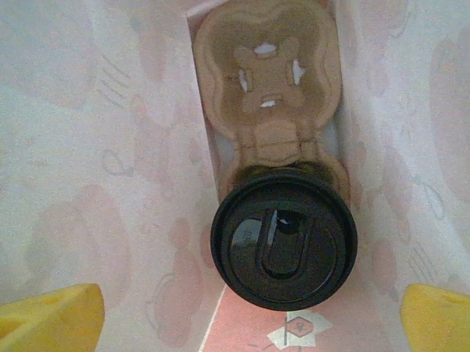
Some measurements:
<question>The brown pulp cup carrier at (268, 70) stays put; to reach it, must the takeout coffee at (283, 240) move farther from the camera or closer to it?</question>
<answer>Farther</answer>
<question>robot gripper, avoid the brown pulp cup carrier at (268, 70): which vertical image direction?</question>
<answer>Down</answer>
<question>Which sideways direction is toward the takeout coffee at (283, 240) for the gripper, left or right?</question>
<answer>Right</answer>
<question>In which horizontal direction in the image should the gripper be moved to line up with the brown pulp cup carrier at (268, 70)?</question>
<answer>Right</answer>
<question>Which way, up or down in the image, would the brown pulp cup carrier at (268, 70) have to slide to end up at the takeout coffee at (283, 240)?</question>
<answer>Down</answer>
